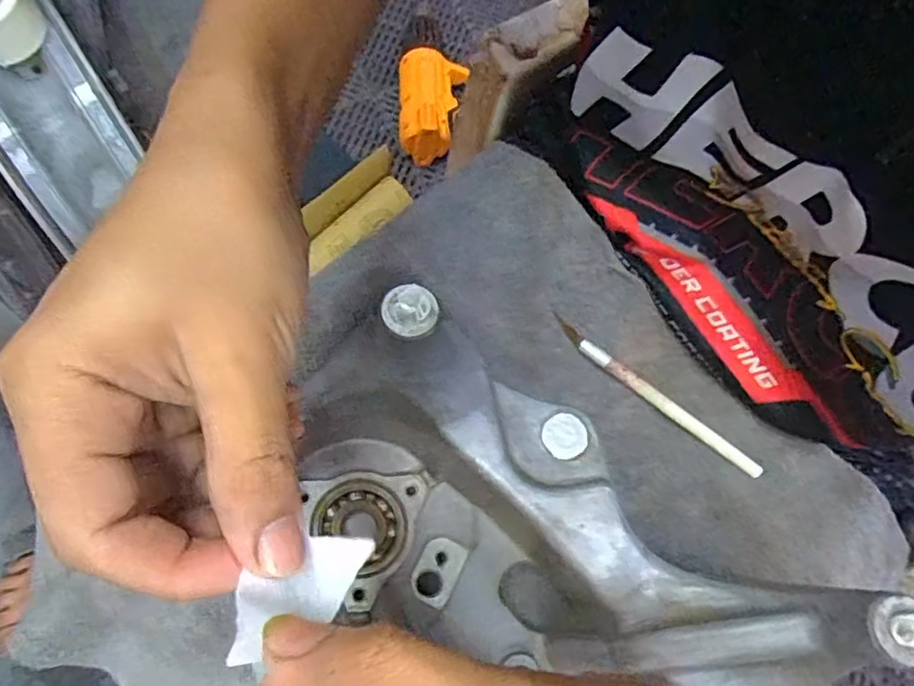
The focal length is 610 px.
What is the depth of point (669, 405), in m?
0.34
